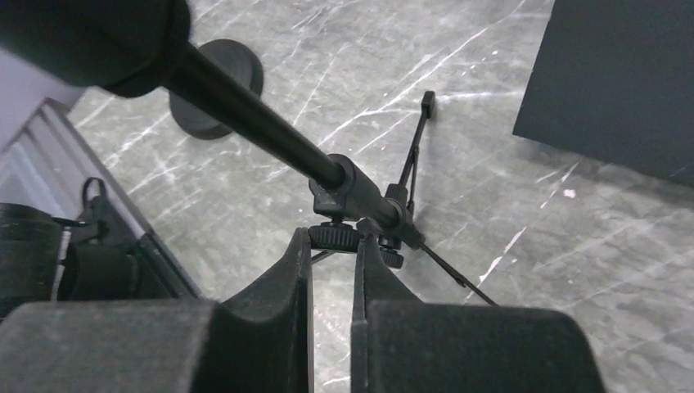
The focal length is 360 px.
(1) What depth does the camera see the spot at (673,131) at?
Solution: 18.5 cm
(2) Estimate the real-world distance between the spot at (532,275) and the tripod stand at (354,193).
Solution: 17.4 cm
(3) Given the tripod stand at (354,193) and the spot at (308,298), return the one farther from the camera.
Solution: The tripod stand at (354,193)
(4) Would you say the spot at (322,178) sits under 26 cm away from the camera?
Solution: Yes
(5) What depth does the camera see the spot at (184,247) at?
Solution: 34.5 cm
